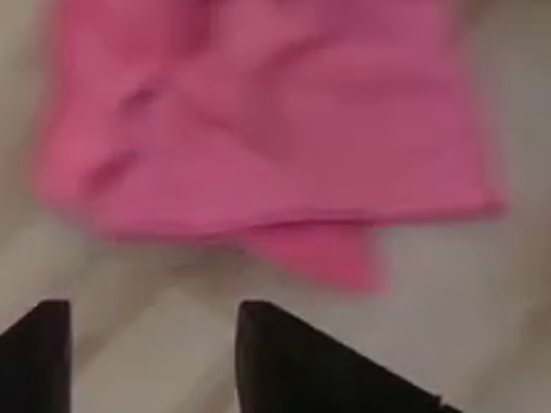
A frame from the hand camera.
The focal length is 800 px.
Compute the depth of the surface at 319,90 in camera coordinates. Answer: I'd say 39.2 cm.
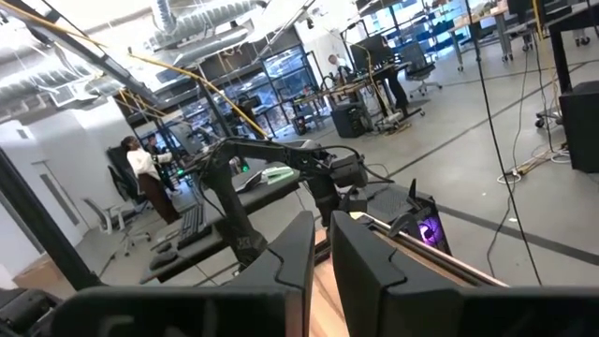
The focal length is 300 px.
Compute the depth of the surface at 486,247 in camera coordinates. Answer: I'd say 192.9 cm.
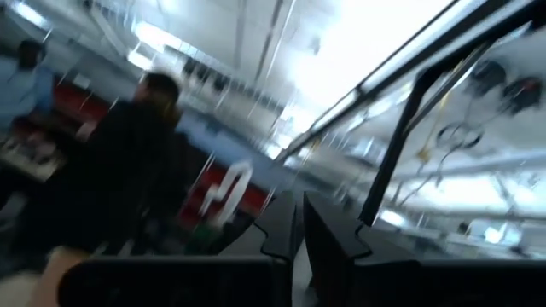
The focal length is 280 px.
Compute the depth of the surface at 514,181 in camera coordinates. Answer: I'd say 265.1 cm.
